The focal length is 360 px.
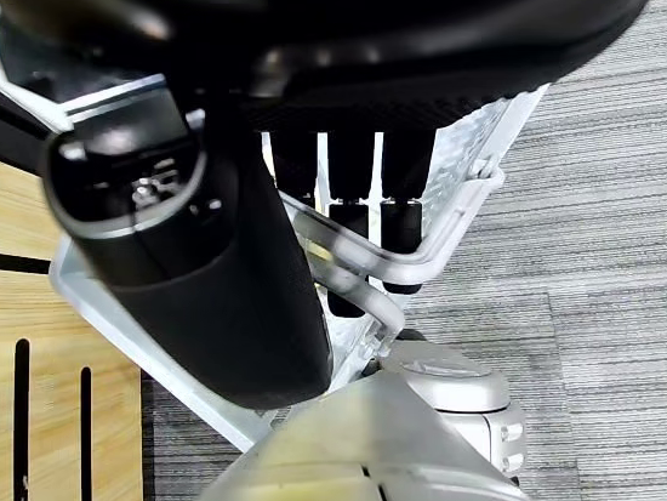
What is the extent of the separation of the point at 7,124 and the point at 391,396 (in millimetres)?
490

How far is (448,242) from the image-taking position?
4.81 inches

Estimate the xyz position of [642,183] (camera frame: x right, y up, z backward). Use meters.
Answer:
(0.489, 0.106, -0.591)

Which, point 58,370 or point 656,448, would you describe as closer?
point 58,370

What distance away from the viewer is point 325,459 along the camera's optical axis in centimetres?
10.2

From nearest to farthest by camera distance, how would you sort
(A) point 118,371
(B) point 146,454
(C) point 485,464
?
(C) point 485,464 → (A) point 118,371 → (B) point 146,454

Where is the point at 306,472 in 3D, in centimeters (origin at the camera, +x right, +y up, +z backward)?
(-0.7, -5.6, -9.4)

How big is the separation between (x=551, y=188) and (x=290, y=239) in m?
0.659

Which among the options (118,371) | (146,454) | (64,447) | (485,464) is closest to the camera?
(485,464)

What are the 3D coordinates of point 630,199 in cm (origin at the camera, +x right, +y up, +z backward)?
(46.9, 8.1, -59.1)

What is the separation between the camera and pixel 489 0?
0.145ft

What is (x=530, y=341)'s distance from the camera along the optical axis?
584 mm

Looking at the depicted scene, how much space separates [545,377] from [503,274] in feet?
0.547

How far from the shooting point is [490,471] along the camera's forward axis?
0.342 ft

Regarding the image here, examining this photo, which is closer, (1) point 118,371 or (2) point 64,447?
(2) point 64,447

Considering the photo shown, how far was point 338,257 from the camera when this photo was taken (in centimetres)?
10.8

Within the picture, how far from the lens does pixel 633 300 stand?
22.47 inches

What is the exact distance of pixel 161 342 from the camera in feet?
0.233

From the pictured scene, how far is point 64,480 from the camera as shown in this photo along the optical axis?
0.417m

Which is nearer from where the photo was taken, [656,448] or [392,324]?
[392,324]

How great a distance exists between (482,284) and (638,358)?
0.796 ft

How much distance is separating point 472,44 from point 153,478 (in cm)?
78.7

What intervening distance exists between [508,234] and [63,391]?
2.183ft
